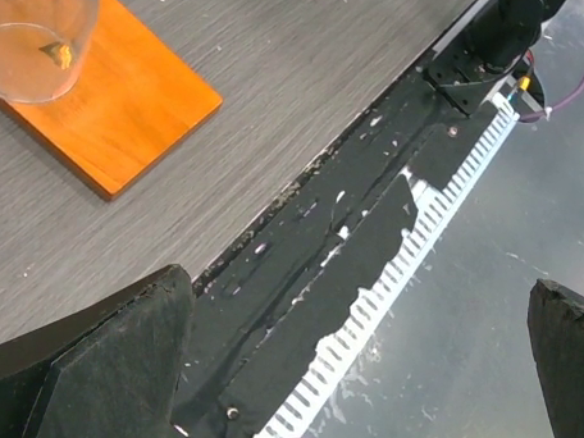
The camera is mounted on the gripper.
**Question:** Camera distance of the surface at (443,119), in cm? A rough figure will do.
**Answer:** 57 cm.

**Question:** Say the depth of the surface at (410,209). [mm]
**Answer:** 516 mm.

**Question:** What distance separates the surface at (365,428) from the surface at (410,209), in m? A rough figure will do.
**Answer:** 0.20 m.

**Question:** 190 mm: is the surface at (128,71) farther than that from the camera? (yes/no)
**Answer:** Yes.

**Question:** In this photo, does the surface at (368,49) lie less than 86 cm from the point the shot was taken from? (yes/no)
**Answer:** Yes.

